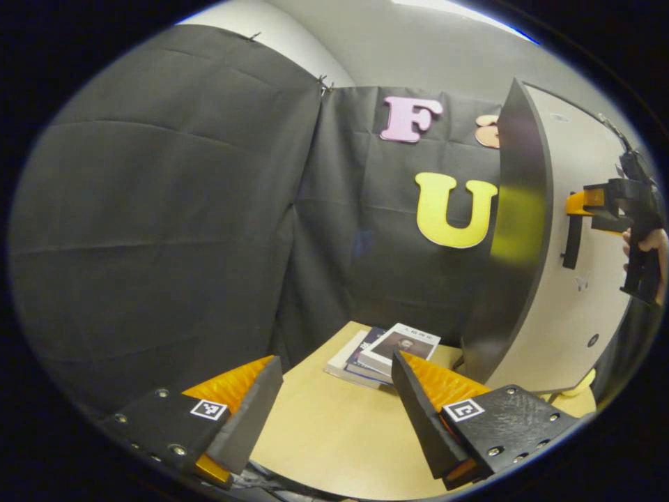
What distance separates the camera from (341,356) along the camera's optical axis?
1.828ft

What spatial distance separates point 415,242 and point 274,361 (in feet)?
2.37

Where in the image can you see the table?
[338, 432]

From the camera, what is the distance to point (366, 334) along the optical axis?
2.284ft

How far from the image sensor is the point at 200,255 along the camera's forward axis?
605 mm

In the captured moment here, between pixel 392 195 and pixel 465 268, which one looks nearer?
pixel 465 268

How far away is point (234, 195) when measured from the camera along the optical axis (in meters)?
0.67

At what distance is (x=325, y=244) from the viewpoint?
88.1 cm

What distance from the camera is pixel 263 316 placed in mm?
813

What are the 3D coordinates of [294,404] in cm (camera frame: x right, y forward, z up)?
(-9.3, 38.8, -39.4)

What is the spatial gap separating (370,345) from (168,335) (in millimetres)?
625

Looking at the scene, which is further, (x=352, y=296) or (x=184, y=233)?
(x=352, y=296)

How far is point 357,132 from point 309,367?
102.9 cm

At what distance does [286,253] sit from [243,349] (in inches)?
18.87

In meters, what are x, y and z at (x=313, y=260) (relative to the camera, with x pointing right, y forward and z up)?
(-0.086, 0.897, -0.043)

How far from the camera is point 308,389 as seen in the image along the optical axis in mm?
449

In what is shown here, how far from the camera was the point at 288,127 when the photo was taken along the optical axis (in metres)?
0.79

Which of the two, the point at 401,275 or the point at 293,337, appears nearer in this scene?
the point at 401,275

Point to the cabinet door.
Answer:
[578, 279]
